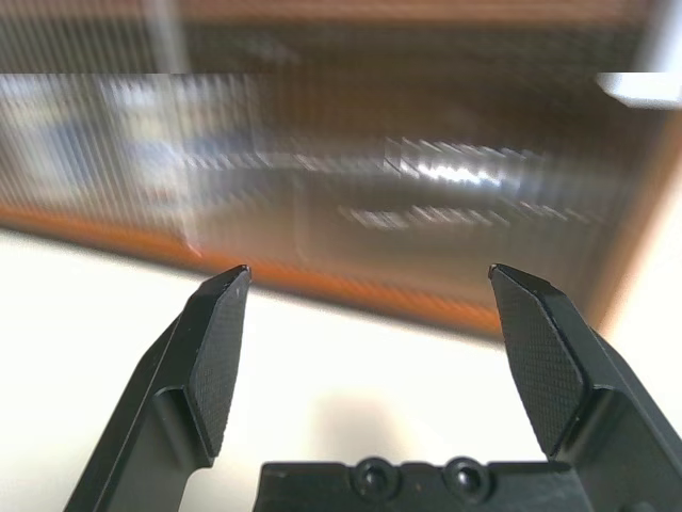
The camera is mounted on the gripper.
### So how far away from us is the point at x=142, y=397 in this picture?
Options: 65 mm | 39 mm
65 mm

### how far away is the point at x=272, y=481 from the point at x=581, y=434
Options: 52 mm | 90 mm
52 mm

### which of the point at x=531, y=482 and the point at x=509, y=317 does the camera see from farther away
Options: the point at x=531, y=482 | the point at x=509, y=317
the point at x=509, y=317

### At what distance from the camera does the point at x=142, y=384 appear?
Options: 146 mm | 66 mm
66 mm

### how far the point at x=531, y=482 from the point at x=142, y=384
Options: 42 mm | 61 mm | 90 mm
61 mm

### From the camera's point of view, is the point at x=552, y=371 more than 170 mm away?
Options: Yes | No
No

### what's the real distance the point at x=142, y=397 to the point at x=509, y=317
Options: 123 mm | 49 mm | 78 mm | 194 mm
78 mm

